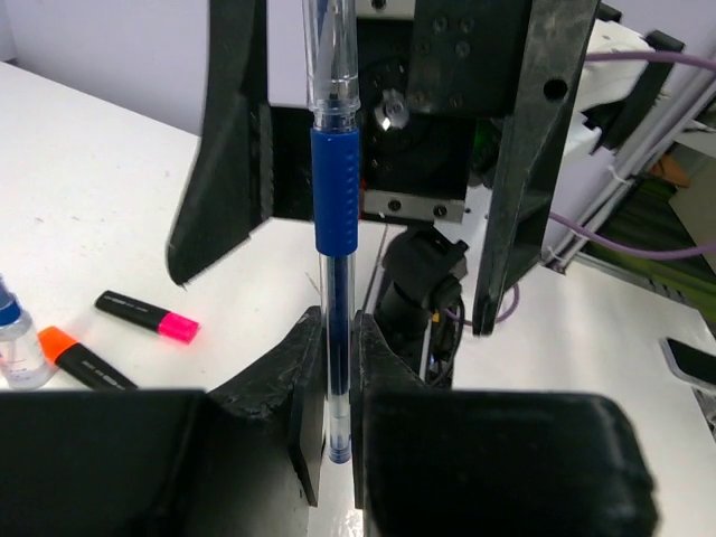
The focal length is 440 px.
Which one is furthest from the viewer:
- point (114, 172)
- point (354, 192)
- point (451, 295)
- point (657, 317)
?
point (657, 317)

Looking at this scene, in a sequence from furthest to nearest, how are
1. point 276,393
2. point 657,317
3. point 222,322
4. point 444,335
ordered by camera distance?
point 657,317, point 444,335, point 222,322, point 276,393

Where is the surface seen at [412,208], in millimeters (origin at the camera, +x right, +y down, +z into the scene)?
(24, -29, 197)

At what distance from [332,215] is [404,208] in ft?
0.314

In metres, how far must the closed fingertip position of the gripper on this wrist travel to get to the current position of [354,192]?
0.056

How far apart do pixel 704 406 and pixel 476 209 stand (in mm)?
481

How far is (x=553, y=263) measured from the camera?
762mm

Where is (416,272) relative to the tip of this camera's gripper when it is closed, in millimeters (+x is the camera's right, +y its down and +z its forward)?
(67, -17, 307)

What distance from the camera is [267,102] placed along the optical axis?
0.577ft

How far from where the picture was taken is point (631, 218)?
3086 millimetres

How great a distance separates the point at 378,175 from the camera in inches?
7.73

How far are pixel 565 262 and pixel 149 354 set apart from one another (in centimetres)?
65.8

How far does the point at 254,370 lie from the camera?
92 millimetres

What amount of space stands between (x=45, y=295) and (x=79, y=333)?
0.206 ft

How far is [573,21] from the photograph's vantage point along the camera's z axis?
0.133m

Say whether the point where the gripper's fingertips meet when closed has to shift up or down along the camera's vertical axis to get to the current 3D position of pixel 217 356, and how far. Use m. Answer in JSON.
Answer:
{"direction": "down", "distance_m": 0.071}

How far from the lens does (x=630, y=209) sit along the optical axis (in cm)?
319.2

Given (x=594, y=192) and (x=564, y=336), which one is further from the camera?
(x=594, y=192)

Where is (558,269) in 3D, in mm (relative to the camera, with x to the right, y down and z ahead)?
(348, -6, 759)

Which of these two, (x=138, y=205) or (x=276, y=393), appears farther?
(x=138, y=205)

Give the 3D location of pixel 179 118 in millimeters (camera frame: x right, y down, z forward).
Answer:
(-310, -268, 758)

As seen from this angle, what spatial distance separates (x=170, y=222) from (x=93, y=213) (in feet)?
0.299

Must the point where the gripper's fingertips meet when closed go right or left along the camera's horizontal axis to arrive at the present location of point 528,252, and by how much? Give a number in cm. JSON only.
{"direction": "right", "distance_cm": 7.3}

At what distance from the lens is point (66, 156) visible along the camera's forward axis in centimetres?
60.6

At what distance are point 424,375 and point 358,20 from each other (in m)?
0.413

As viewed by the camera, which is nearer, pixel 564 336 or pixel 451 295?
pixel 451 295

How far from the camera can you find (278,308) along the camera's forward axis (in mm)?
526
